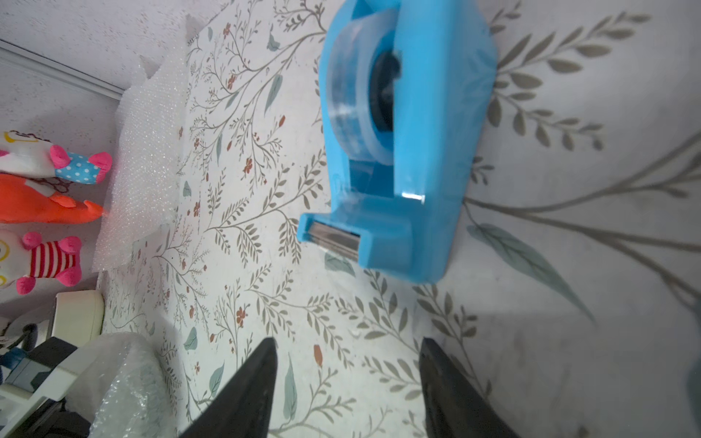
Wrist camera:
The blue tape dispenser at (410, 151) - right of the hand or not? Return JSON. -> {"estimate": true}
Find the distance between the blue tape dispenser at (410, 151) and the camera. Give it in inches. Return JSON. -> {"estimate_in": 3.1}
